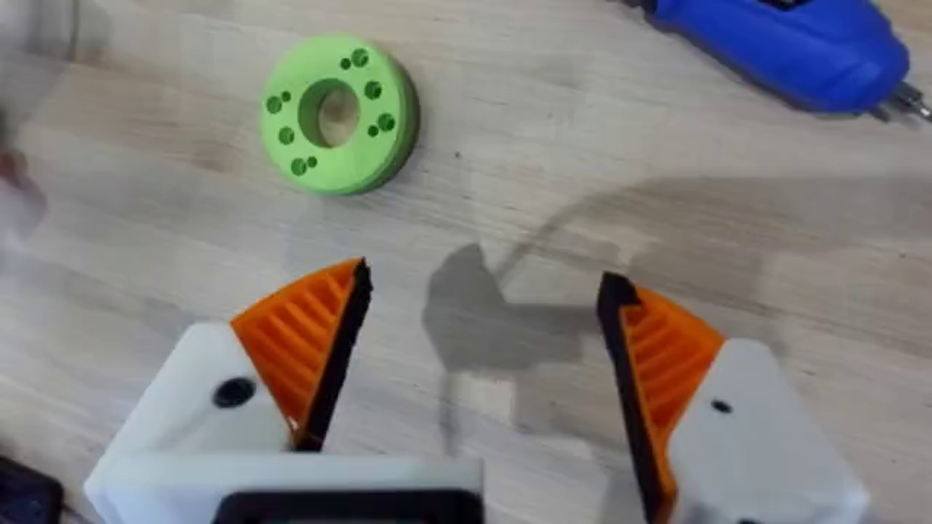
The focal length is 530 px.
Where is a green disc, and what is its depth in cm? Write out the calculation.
Pixel: (331, 64)
Edge pixels: (262, 114), (418, 114)
Size in the image = 418 - 262 = 156 px
True size ~ 8.9 cm
Depth = focal length * true size / size in the image = 530 * 8.9 / 156 = 30.2 cm
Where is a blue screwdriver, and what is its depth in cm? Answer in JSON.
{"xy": [817, 48], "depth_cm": 21.5}
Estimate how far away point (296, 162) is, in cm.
30.1
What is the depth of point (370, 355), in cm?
31.5
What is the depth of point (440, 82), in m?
0.296
